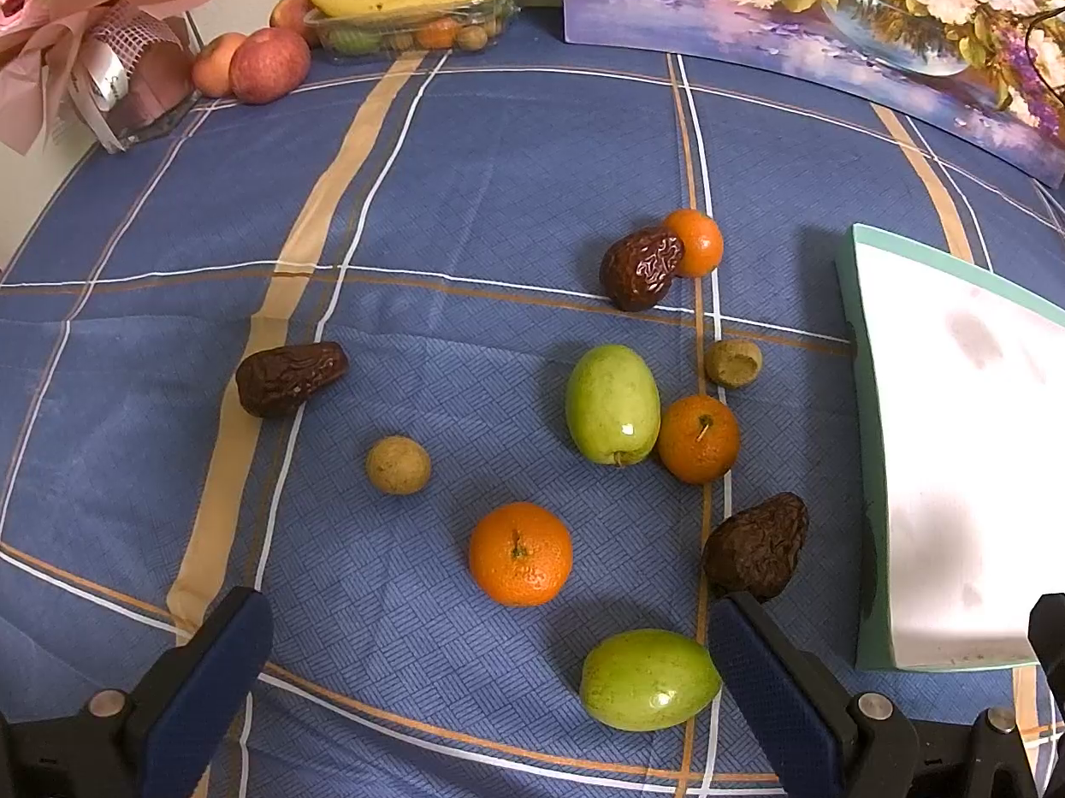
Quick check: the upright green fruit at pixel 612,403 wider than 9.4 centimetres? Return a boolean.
false

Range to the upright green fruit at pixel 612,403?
approximately 19.3 centimetres

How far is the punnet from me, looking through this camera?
approximately 35.5 centimetres

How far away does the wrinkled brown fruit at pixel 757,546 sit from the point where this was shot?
approximately 17.0 centimetres

